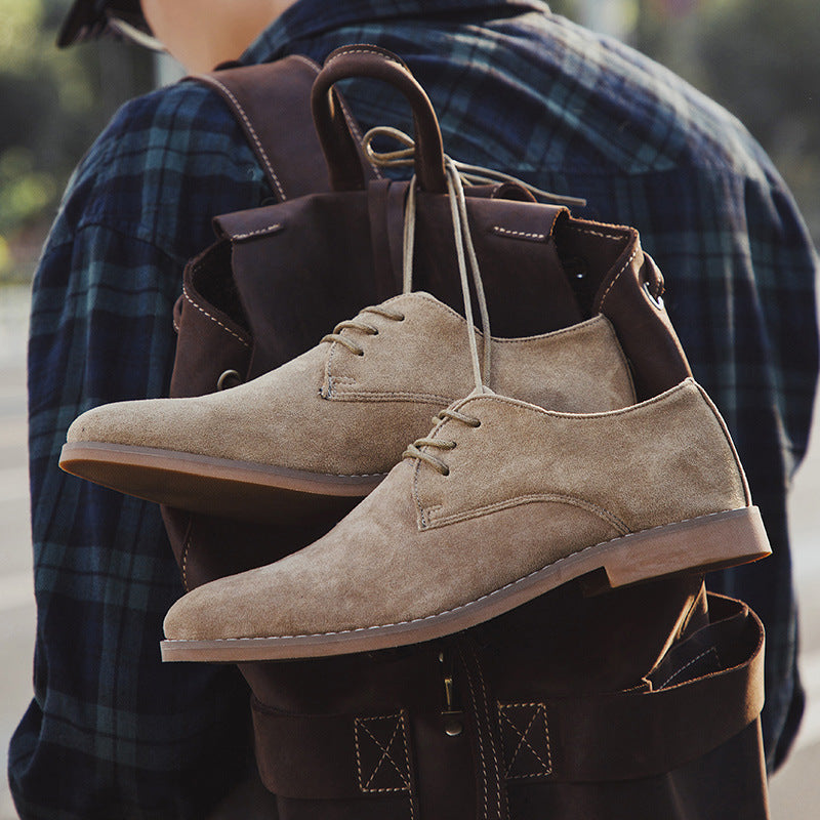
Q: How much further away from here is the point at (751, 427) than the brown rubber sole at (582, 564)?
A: 12 in
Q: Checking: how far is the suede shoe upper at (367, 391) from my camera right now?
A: 29 in
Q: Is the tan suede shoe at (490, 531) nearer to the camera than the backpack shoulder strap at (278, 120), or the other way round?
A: the tan suede shoe
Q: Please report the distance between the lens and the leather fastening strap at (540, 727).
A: 30 in
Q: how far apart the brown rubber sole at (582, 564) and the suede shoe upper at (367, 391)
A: 5 in
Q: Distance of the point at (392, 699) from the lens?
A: 30 in
